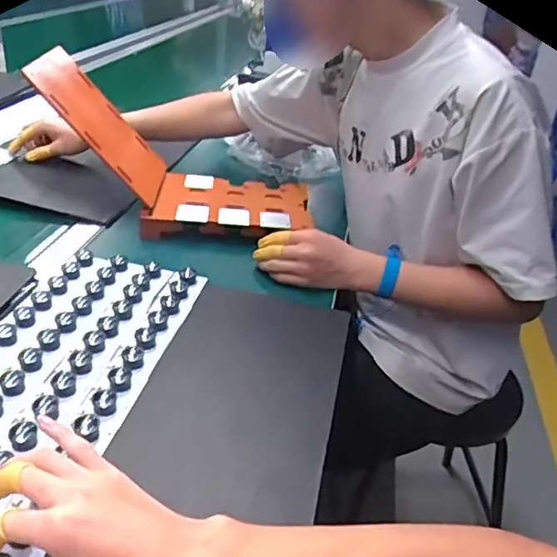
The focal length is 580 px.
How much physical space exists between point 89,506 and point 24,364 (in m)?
0.242

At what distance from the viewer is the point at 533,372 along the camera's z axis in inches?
66.30

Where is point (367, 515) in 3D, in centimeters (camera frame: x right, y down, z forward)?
(19.0, 50.4, 123.2)

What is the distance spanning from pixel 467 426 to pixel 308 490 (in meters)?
0.634

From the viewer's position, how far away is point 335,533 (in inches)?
15.63

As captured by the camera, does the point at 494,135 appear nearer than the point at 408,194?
Yes

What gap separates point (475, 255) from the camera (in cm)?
71.3

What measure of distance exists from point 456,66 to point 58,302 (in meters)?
0.527

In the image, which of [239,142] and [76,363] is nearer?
[76,363]

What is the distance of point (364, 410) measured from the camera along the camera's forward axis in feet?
3.658

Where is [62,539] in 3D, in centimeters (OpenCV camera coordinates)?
(-12.9, 15.6, 34.6)

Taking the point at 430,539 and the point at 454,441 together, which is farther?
the point at 454,441

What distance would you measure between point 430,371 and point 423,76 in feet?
1.384

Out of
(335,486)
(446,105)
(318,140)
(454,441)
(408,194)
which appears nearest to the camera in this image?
(446,105)

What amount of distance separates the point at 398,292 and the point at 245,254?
0.736ft

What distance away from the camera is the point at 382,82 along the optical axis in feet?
2.459

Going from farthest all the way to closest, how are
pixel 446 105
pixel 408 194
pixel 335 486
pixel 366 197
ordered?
pixel 335 486
pixel 366 197
pixel 408 194
pixel 446 105

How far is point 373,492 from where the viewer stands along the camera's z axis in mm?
1226

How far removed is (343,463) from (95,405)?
0.795 m

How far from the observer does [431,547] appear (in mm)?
398

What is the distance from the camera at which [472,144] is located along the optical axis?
650 mm

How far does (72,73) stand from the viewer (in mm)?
798

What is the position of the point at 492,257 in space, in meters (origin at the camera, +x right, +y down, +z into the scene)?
(0.254, -0.025, 0.688)
